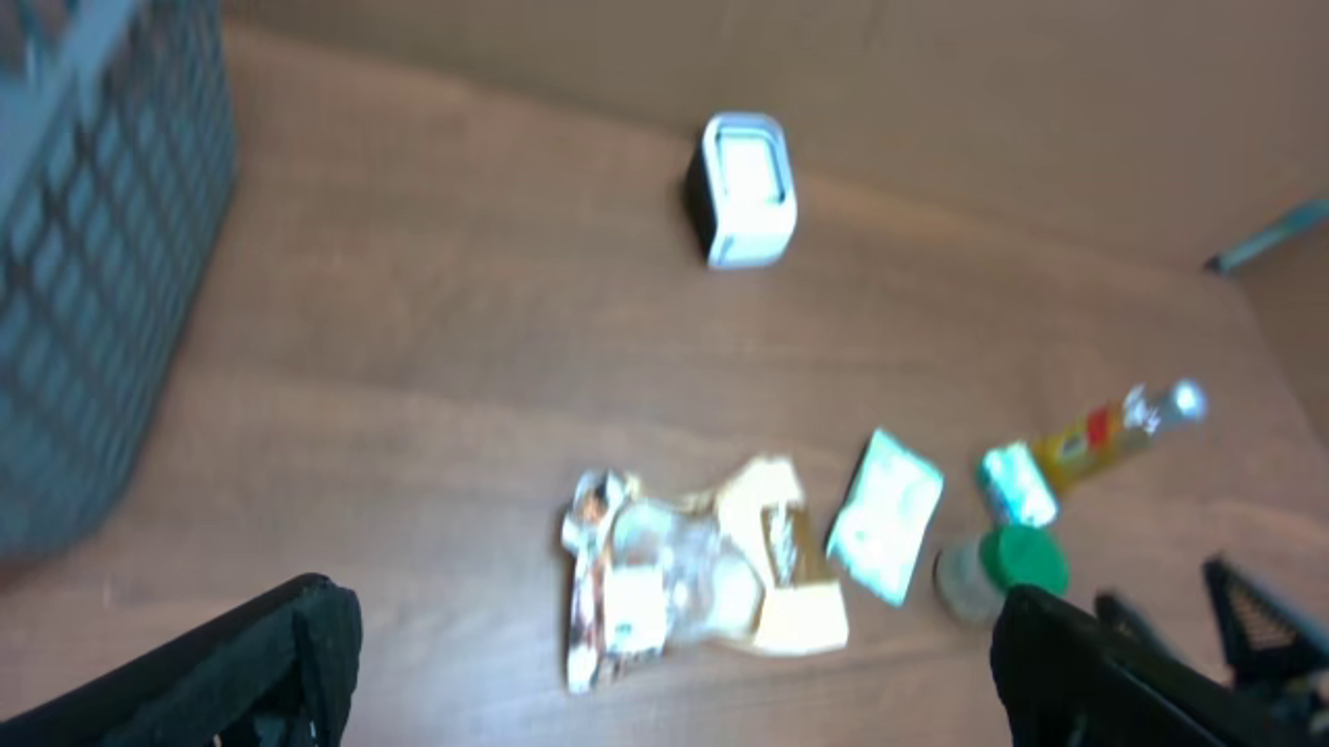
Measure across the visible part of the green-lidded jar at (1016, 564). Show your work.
Real size ≈ 10.1 cm
Endpoints: (943, 597), (1057, 547)
Apparent size = √((1057 - 943)² + (597 - 547)²) = 124 px
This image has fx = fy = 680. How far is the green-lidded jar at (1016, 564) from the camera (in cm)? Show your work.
Depth = focal length × real size / apparent size = 680 × 10.1 / 124 = 55.4 cm
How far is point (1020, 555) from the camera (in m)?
0.54
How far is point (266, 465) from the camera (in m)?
0.47
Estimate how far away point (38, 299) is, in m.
0.29
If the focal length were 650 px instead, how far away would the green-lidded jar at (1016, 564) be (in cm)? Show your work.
Depth = focal length × real size / apparent size = 650 × 10.1 / 124 = 52.9 cm
